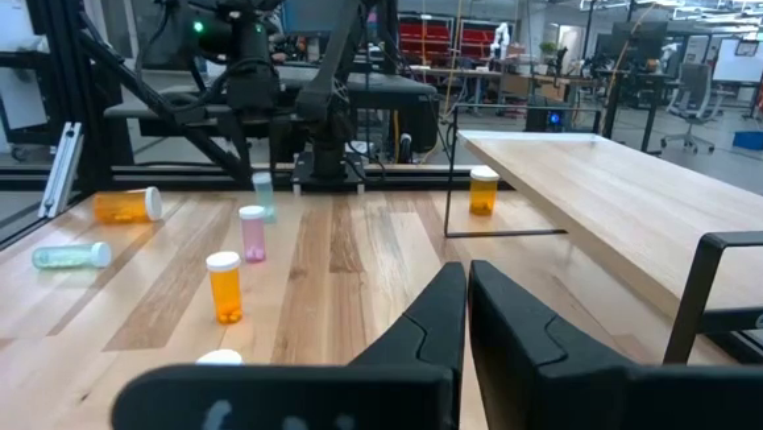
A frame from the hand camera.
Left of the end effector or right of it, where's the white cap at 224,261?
Left.
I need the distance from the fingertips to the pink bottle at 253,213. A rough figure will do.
41 centimetres.
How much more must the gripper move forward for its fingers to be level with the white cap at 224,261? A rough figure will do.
23 centimetres.
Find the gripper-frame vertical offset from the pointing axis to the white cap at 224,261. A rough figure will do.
Down 12 centimetres.
